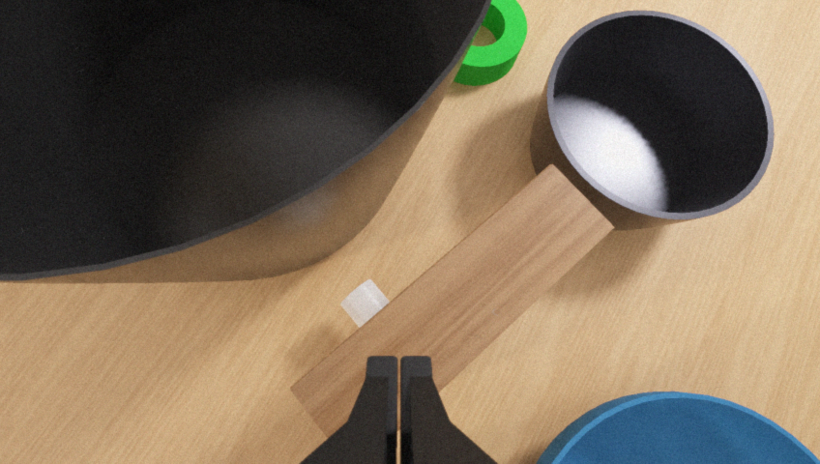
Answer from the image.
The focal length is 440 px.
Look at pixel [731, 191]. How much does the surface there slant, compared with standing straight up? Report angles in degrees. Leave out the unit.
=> 7
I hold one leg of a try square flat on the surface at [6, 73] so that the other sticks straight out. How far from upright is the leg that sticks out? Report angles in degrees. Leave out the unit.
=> 81
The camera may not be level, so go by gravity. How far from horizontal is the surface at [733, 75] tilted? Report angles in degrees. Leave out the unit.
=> 83
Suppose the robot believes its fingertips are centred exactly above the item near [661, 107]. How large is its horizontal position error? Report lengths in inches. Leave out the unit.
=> 6.9
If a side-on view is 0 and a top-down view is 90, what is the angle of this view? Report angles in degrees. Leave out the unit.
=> 75
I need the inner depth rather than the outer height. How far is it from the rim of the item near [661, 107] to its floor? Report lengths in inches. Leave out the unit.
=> 1.9
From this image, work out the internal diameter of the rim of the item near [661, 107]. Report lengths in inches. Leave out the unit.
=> 4.2
